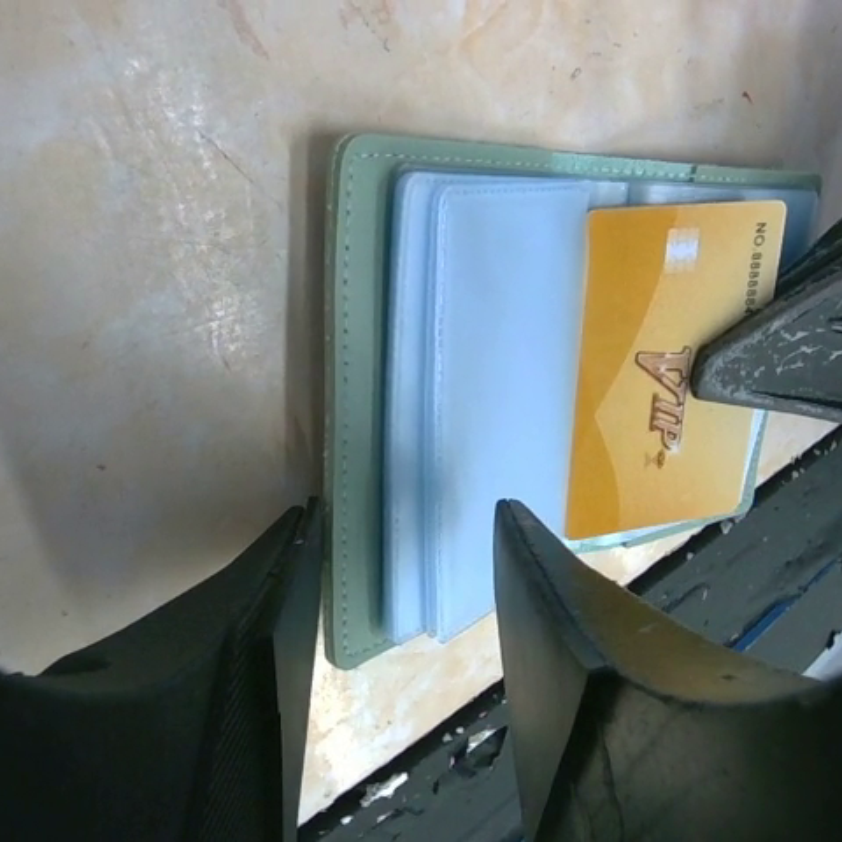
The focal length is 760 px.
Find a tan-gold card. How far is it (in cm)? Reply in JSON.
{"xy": [685, 258], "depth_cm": 17.8}
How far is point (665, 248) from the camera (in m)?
0.174
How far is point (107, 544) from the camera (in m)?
0.129
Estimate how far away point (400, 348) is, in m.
0.140
